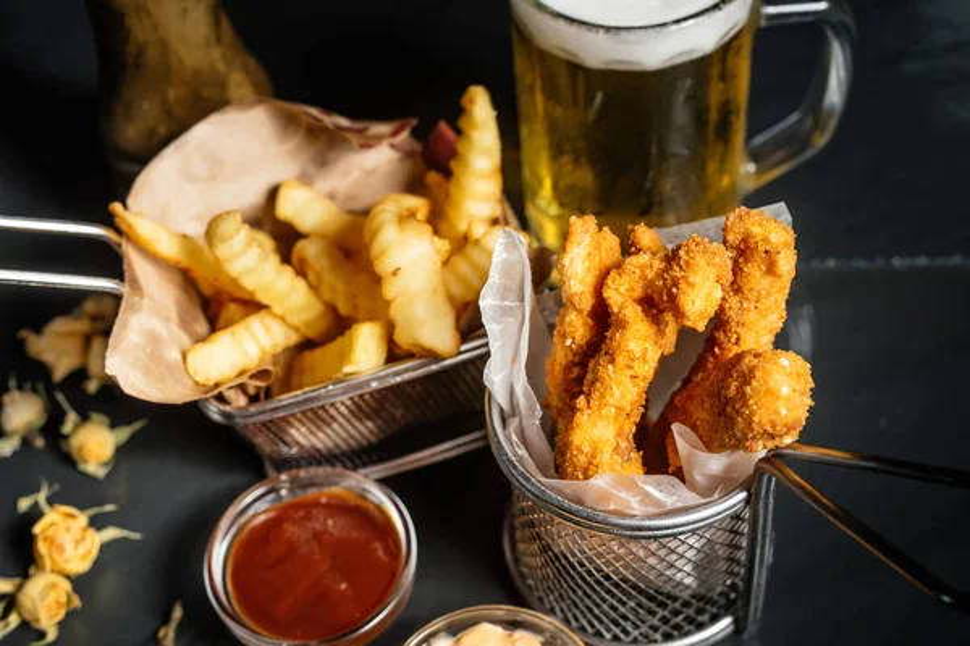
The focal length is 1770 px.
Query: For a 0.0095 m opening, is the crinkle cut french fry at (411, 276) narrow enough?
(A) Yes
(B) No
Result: B
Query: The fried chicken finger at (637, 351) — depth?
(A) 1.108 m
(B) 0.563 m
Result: B
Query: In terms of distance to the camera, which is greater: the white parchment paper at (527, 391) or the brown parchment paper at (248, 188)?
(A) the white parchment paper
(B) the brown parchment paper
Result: B
